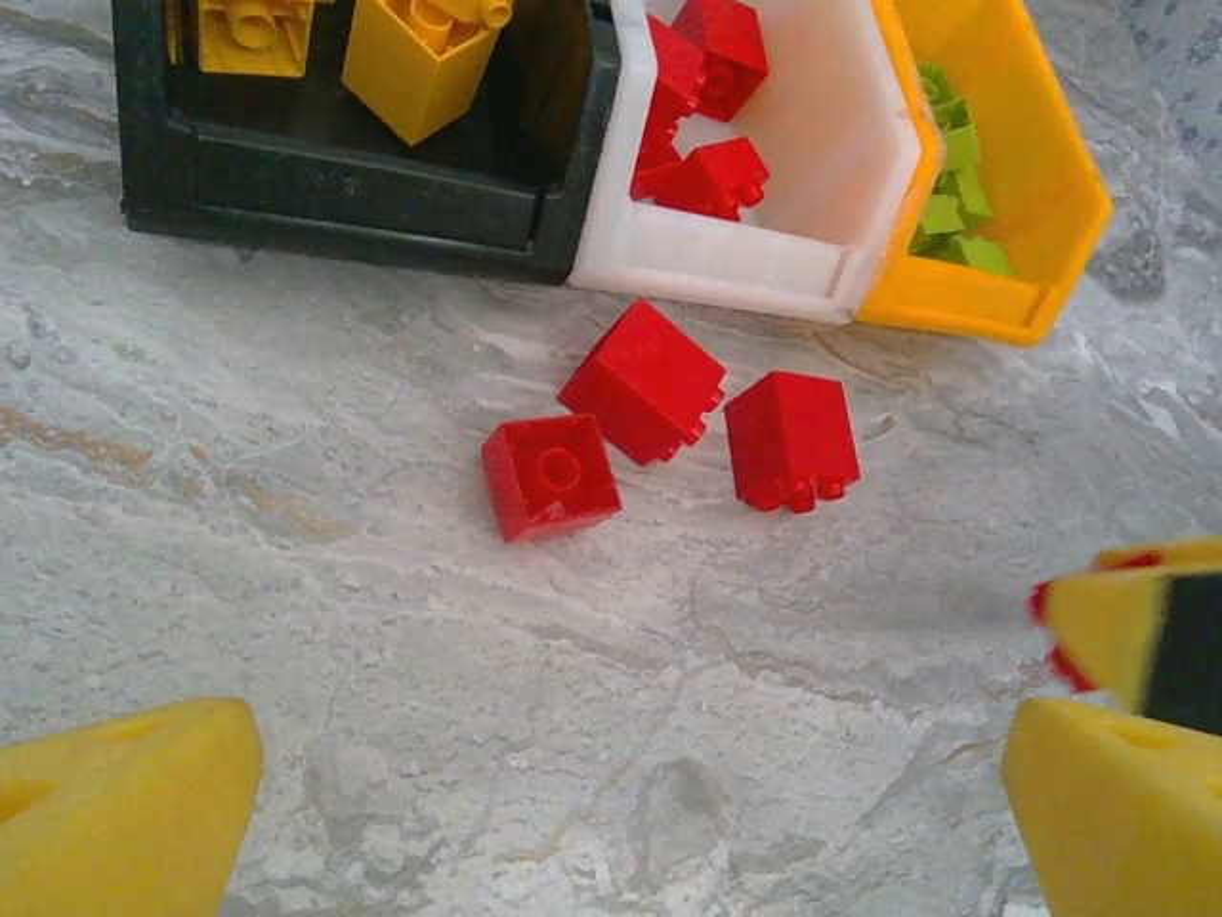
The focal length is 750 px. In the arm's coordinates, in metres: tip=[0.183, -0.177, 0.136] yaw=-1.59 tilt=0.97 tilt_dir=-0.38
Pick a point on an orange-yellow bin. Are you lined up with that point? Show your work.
Orange-yellow bin: pixel (1032, 182)
Spot straight below the gripper: (409, 774)
Error right in the image ≈ 0.242 m
Error up in the image ≈ 0.257 m
Image right, in the arm's axes = (cos(yaw), sin(yaw)) = (cos(-1.59), sin(-1.59)) = (-0.019, -1.000)
Image up, in the arm's axes = (-sin(yaw), cos(yaw)) = (1.000, -0.019)
Move = error right · image right + error up · image up = 0.242 · (-0.019, -1.000) + 0.257 · (1.000, -0.019) = (0.252, -0.247) m
Goal = tip + move = (0.183, -0.177) + (0.252, -0.247) = (0.435, -0.424) m
Length of the move = √(0.252² + (-0.247)²) = 0.353 m
Lined up (within 0.02 m)? 0.353 ≥ 0.02, so no
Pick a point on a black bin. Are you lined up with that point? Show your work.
Black bin: pixel (346, 182)
Spot straight below the gripper: (409, 774)
Error right in the image ≈ -0.044 m
Error up in the image ≈ 0.143 m
Image right, in the arm's axes = (cos(yaw), sin(yaw)) = (cos(-1.59), sin(-1.59)) = (-0.019, -1.000)
Image up, in the arm's axes = (-sin(yaw), cos(yaw)) = (1.000, -0.019)
Move = error right · image right + error up · image up = -0.044 · (-0.019, -1.000) + 0.143 · (1.000, -0.019) = (0.144, 0.041) m
Goal = tip + move = (0.183, -0.177) + (0.144, 0.041) = (0.327, -0.136) m
Length of the move = √(0.144² + 0.041²) = 0.150 m
Lined up (within 0.02 m)? 0.150 ≥ 0.02, so no
